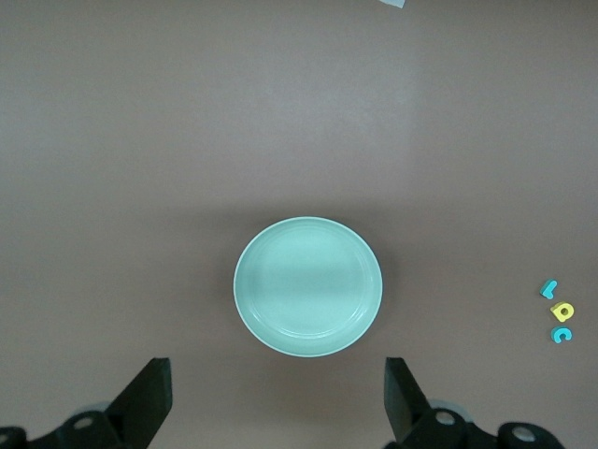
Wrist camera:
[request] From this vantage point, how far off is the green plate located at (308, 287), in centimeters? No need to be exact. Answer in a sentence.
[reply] From the lens, the green plate located at (308, 287) is about 50 centimeters away.
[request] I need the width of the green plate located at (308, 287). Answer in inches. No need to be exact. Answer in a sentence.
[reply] The breadth of the green plate located at (308, 287) is about 8 inches.
